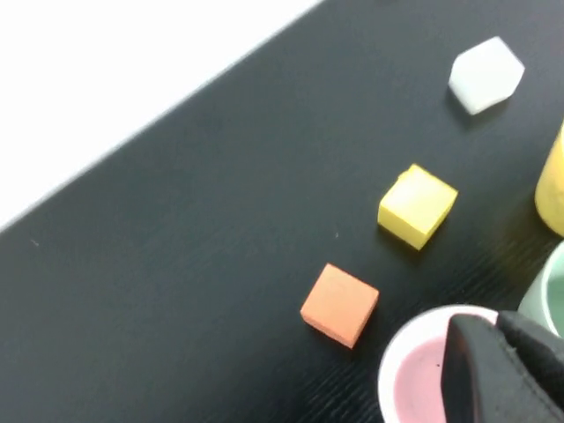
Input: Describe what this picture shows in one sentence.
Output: White, yellow and orange blocks sit on a dark surface near some round yellow, green and pink items, with part of a dark gripper at the lower right.
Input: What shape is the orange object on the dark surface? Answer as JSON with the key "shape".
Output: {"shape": "cube"}
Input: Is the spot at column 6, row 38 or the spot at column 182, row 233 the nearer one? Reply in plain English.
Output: The spot at column 6, row 38.
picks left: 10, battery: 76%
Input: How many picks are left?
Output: There are 10 picks left.
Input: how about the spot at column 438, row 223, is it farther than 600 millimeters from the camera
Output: no
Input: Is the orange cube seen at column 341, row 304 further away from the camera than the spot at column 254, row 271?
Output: no
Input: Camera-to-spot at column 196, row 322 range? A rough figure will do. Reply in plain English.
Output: It's about 402 millimeters away.
